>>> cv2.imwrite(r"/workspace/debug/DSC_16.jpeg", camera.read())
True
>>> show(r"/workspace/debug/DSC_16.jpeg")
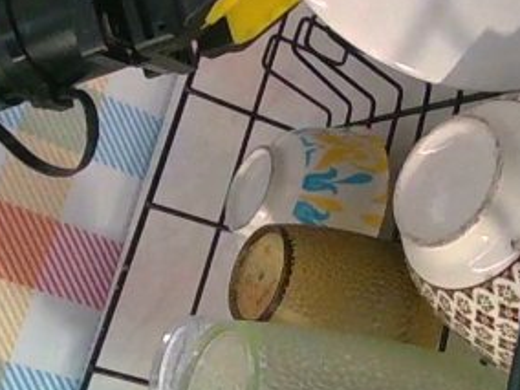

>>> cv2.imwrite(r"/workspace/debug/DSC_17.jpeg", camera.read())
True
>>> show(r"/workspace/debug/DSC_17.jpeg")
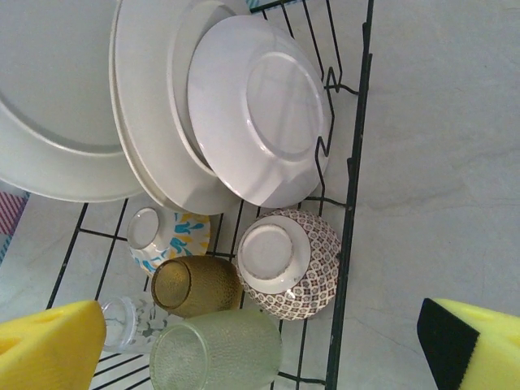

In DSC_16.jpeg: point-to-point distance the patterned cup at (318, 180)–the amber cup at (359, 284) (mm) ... 91
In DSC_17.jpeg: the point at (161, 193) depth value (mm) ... 283
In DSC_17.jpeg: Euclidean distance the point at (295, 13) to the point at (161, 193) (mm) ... 393
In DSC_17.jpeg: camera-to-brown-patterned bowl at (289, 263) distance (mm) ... 280
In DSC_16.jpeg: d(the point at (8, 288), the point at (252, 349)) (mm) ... 668
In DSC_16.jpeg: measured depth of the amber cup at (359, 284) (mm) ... 318
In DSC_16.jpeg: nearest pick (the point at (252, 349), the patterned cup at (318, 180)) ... point at (252, 349)
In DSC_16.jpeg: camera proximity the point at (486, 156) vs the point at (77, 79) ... point at (486, 156)
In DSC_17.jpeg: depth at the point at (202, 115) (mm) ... 271
